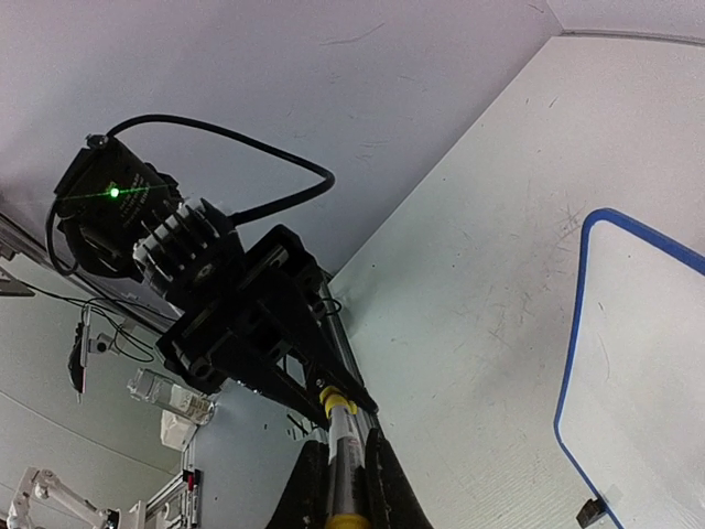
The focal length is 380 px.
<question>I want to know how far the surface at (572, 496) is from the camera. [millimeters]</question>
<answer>Roughly 237 mm</answer>
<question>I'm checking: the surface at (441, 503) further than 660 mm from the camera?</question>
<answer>No</answer>
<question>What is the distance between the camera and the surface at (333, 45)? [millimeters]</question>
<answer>Roughly 584 mm</answer>
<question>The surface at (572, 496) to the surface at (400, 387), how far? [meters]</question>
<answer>Roughly 0.261 m</answer>
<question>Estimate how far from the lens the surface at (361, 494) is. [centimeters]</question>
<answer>Roughly 7.2 cm</answer>
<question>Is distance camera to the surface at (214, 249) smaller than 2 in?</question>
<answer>No</answer>
